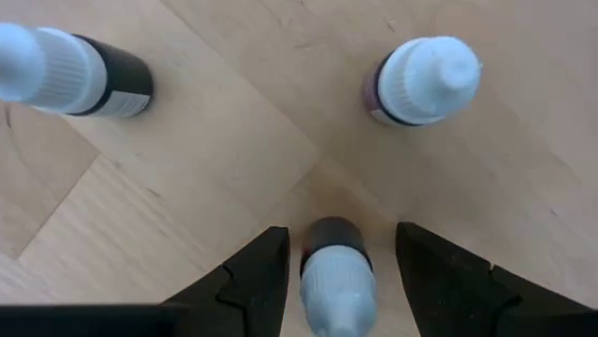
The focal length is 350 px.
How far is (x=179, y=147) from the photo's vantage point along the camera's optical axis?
4.25 inches

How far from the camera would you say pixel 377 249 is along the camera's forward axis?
10.9 centimetres

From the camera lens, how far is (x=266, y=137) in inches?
4.18

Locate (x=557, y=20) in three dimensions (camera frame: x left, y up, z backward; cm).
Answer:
(-7.5, 4.3, -9.8)

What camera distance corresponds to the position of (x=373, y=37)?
0.10 metres

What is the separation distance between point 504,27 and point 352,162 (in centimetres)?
5.9

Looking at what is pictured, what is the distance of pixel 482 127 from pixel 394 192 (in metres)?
0.03

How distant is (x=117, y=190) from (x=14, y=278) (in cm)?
4.8

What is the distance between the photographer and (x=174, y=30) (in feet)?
0.34

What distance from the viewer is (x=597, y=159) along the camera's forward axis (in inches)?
3.98

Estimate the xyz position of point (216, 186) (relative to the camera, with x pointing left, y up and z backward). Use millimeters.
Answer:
(26, -6, -109)

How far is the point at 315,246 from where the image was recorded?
87 millimetres

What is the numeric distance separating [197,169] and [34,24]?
6.5cm

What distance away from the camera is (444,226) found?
10.6cm

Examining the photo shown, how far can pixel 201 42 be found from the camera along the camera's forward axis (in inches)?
4.10

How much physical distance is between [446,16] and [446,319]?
8.2 cm

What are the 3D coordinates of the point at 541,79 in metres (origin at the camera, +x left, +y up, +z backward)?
(-0.072, 0.026, -0.100)
